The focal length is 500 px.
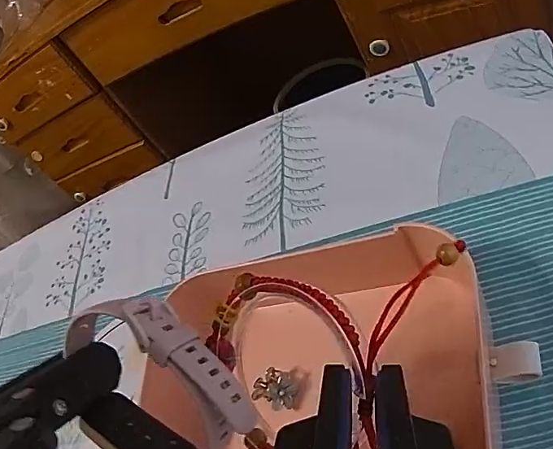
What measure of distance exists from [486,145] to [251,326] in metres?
0.184

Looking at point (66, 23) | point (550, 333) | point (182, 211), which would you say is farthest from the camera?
point (66, 23)

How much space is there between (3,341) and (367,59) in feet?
2.344

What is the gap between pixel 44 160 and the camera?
114.0 centimetres

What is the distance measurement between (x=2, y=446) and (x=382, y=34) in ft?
2.742

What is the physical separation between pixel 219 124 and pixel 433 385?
1085 mm

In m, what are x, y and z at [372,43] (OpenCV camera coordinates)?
(0.156, -0.316, 0.818)

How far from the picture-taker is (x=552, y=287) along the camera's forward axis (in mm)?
220

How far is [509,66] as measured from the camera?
321 mm

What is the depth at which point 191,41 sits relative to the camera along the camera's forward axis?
2.805 ft

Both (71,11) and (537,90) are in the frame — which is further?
(71,11)

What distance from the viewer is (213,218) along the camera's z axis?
0.375m

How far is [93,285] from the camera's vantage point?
40.7 cm

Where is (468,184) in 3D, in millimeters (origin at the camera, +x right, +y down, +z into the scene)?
(113, -25, 282)

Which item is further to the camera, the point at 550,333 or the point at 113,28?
the point at 113,28

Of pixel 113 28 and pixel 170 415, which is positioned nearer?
pixel 170 415

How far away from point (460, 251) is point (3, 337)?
17.57 inches

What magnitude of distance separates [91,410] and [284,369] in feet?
0.432

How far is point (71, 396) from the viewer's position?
148 millimetres

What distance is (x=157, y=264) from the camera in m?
0.378

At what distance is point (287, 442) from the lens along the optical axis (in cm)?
9.3

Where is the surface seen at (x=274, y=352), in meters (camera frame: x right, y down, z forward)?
(-0.002, 0.072, 0.279)

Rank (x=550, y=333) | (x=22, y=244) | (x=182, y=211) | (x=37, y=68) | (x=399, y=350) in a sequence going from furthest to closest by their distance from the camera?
(x=37, y=68) > (x=22, y=244) > (x=182, y=211) > (x=399, y=350) > (x=550, y=333)
